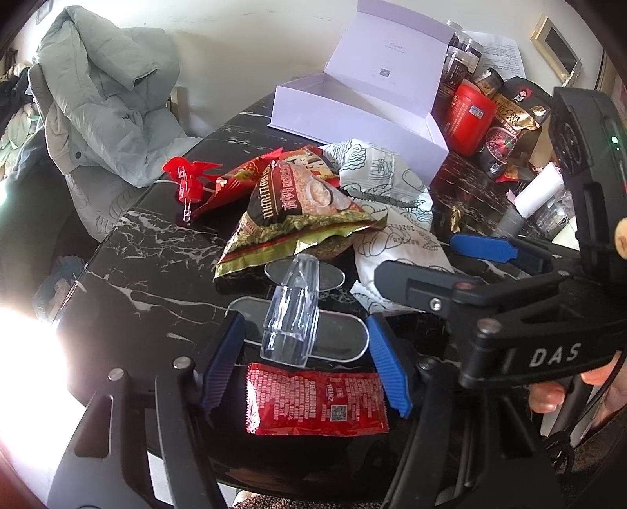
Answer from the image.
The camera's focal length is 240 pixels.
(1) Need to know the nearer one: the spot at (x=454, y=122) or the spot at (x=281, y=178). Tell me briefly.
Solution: Going with the spot at (x=281, y=178).
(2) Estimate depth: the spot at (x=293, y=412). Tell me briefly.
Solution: The camera is 9.7 centimeters from the spot at (x=293, y=412).
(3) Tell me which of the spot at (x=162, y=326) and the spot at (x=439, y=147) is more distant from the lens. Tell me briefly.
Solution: That's the spot at (x=439, y=147).
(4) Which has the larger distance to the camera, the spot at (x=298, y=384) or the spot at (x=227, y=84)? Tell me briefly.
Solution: Probably the spot at (x=227, y=84).
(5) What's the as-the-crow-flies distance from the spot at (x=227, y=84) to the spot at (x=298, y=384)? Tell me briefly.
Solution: About 84.4 centimeters, straight-line.
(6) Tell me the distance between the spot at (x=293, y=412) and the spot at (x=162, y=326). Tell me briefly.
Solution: The distance is about 8.7 centimeters.
